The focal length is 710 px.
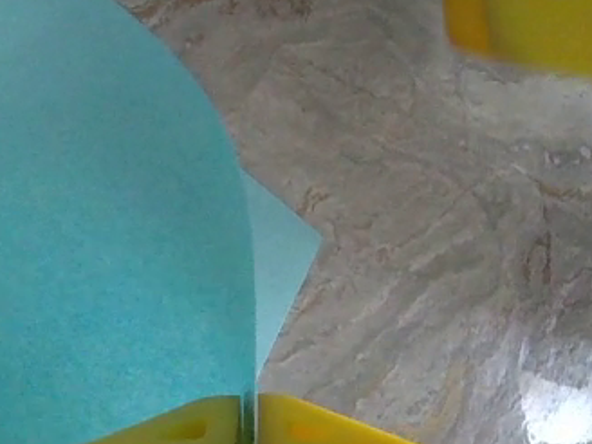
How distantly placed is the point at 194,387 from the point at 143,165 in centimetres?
4.4

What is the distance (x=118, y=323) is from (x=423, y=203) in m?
0.089

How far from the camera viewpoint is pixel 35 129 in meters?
0.118

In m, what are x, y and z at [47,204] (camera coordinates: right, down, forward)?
(-0.043, -0.003, 0.120)

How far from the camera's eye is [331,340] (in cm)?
16.5

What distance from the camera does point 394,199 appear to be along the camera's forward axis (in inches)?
6.99

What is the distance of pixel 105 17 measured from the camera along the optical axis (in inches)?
5.05

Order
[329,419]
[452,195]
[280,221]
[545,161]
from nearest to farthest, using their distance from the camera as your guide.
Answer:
[329,419]
[280,221]
[452,195]
[545,161]

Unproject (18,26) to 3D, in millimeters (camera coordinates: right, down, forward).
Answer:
(-48, -34, 117)

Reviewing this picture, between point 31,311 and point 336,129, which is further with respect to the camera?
point 336,129

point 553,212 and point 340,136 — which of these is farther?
point 553,212

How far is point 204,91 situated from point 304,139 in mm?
27

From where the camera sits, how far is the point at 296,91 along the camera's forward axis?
15.8 cm

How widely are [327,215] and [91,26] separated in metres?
0.068

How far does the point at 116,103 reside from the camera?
12.8 centimetres

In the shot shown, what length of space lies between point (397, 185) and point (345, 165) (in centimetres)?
1.8

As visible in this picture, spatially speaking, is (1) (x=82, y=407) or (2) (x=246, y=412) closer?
(2) (x=246, y=412)

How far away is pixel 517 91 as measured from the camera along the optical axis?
20.8cm

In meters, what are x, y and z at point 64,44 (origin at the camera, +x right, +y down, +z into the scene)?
(-0.042, -0.032, 0.122)

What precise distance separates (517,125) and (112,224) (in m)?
0.129

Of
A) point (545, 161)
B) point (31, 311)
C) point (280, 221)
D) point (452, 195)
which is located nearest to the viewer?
point (31, 311)

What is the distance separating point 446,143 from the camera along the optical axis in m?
0.190

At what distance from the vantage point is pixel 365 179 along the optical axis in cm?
17.1
